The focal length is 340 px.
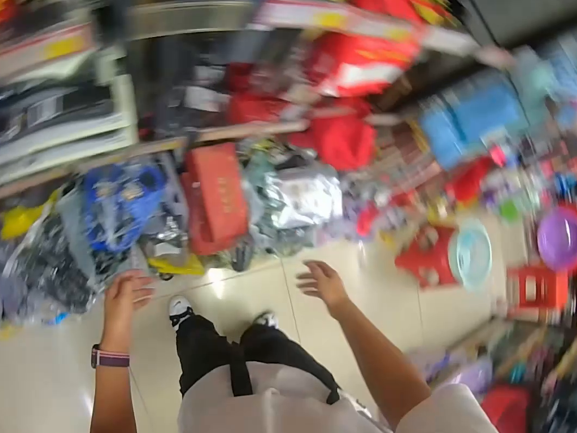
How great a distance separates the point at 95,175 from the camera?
0.83 meters

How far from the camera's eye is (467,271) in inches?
59.76

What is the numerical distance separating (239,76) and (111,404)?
2.139 ft

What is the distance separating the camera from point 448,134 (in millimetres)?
704

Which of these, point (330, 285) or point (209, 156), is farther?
point (209, 156)

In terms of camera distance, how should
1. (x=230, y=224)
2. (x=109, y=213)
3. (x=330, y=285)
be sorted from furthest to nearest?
(x=230, y=224)
(x=109, y=213)
(x=330, y=285)

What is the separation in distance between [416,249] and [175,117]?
150.9cm

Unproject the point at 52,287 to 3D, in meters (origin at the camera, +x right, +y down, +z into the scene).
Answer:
(-0.714, 0.195, 0.812)

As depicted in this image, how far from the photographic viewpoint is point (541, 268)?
2.53m

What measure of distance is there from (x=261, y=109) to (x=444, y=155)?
445 millimetres

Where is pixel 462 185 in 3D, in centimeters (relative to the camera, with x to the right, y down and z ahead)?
(74.4, -15.0, 129.3)

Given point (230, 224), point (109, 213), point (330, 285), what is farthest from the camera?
point (230, 224)

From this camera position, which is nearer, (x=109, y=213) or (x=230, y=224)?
(x=109, y=213)

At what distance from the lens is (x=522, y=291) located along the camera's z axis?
2.33m

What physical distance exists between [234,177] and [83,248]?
49.3 cm

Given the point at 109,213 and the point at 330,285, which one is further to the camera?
the point at 109,213

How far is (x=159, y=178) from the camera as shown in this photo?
0.89 metres

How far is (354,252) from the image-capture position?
1.75m

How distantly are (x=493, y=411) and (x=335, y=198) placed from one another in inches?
42.29

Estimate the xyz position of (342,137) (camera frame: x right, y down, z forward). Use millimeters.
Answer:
(134, -194, 797)

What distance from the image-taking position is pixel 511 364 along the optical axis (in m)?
1.47

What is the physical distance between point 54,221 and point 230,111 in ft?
2.11

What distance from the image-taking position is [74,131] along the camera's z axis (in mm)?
442
